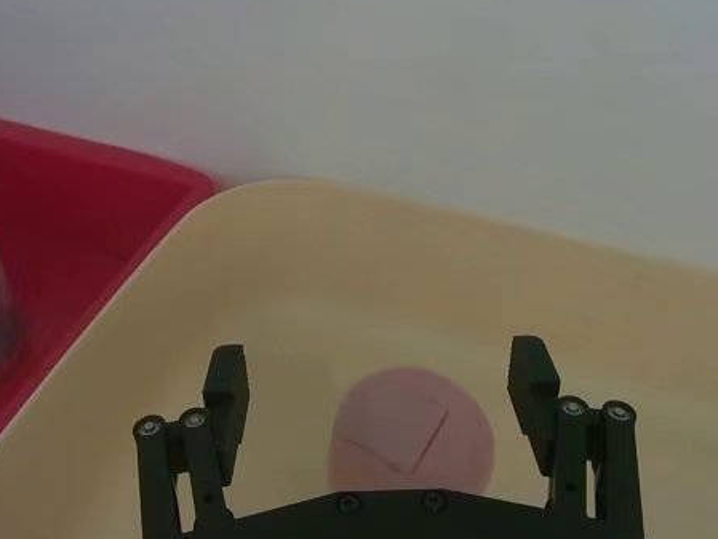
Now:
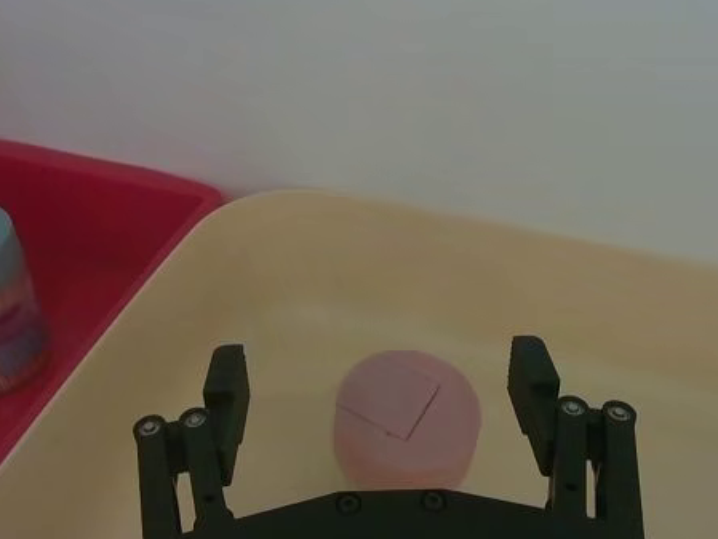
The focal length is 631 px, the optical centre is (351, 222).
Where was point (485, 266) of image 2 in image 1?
[496, 268]
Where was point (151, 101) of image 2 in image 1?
[137, 78]
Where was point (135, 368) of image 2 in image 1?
[112, 375]
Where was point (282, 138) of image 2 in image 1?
[279, 123]
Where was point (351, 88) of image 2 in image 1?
[356, 71]
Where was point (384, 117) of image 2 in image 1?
[392, 104]
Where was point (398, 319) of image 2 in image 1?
[400, 319]
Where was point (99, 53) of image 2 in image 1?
[81, 24]
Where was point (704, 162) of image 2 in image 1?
out of view
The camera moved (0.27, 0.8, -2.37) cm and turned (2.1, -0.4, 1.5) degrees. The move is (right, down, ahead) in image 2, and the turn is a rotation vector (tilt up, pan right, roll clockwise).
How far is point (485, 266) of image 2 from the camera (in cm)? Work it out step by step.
Same point in image 1: (496, 268)
Lens distortion: small
With the camera's turn undone = (496, 268) rotated by (-2.1, 0.4, -1.5) degrees = (503, 288)
Parallax in y = 288 - 266 = 22 px
Pixels from centre = 288 - 222 = 66 px
Depth = (focal length * move down - pixels from centre * move ahead) / parallax = (631 * 0.8 - 66 * (-2.37)) / 22 = (504.8 - (-156.42)) / 22 = 661.22 / 22 = 30.1 cm
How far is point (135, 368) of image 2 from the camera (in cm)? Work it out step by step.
Same point in image 1: (112, 375)
Lens distortion: small
With the camera's turn undone = (112, 375) rotated by (-2.1, 0.4, -1.5) degrees = (119, 406)
Parallax in y = 406 - 368 = 38 px
Pixels from centre = 406 - 222 = 184 px
Depth = (focal length * move down - pixels from centre * move ahead) / parallax = (631 * 0.8 - 184 * (-2.37)) / 38 = (504.8 - (-436.08)) / 38 = 940.88 / 38 = 24.8 cm
